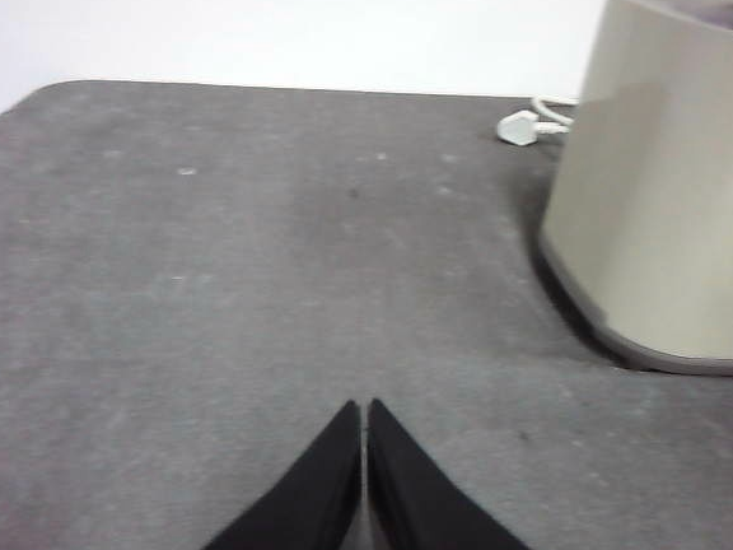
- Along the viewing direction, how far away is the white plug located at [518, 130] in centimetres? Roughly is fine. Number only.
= 59
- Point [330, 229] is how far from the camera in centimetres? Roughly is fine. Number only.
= 42
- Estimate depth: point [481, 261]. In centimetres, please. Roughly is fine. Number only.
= 40
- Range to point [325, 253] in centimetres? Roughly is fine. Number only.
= 40
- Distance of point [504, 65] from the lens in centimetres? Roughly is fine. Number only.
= 71
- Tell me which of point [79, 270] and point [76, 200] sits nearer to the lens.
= point [79, 270]
